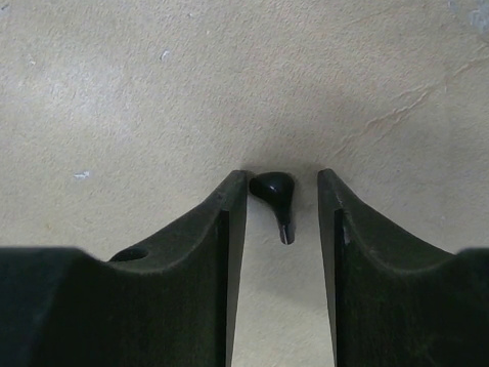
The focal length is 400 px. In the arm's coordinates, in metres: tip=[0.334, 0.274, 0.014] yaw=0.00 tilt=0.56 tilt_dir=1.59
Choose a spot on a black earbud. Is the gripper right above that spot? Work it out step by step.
Black earbud: at (272, 188)
Going straight down, the gripper lands at: (281, 177)
Gap right in the image ≈ -0.004 m
Gap up in the image ≈ -0.004 m
Image right, in the arm's axes = (cos(yaw), sin(yaw)) = (cos(0.00), sin(0.00)) = (1.000, 0.000)
Image up, in the arm's axes = (-sin(yaw), cos(yaw)) = (0.000, 1.000)
Move = gap right × image right + gap up × image up = -0.004 × (1.000, 0.000) + (-0.004) × (0.000, 1.000) = (-0.004, -0.004) m
New position = tip + move = (0.334, 0.274) + (-0.004, -0.004) = (0.330, 0.270) m
Distance to move = √((-0.004)² + (-0.004)²) = 0.006 m
Lined up (within 0.02 m)? 0.006 < 0.02, so yes
